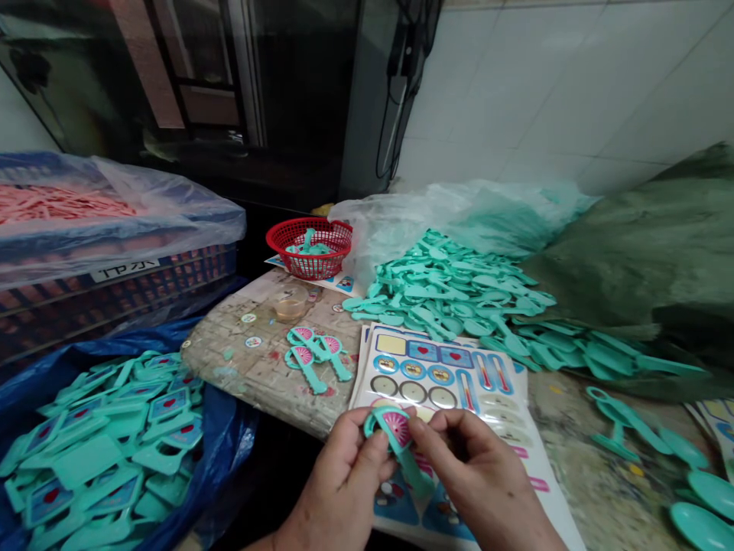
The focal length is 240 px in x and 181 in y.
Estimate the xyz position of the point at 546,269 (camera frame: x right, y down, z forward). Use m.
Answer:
(0.379, -0.016, 0.572)

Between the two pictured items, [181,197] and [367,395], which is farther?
[181,197]

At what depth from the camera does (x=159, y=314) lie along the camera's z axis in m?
0.55

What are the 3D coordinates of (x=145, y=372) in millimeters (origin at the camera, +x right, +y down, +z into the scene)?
(-385, 223, 360)

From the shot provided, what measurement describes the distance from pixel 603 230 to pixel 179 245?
906mm

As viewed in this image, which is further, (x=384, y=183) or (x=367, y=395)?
(x=384, y=183)

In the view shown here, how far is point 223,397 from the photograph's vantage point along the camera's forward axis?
314 millimetres

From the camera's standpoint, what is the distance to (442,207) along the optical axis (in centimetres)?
47.7

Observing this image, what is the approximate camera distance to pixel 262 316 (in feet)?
1.38

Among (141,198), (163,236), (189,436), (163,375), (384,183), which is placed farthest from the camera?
(384,183)

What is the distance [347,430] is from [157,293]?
0.67m

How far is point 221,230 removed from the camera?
549 mm

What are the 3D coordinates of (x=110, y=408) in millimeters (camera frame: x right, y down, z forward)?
(-356, 245, 280)

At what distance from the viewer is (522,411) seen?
324 millimetres

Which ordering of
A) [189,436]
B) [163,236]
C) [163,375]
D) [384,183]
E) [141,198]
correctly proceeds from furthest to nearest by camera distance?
1. [384,183]
2. [141,198]
3. [163,236]
4. [163,375]
5. [189,436]

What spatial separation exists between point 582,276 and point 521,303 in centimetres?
11.8

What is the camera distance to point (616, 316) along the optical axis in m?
0.41

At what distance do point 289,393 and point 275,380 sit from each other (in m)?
0.03

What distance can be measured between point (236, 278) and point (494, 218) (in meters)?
0.87

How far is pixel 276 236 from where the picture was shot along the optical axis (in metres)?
0.50

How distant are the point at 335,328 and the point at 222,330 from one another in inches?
7.64

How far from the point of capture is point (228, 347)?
34.9cm

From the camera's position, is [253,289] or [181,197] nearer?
[253,289]
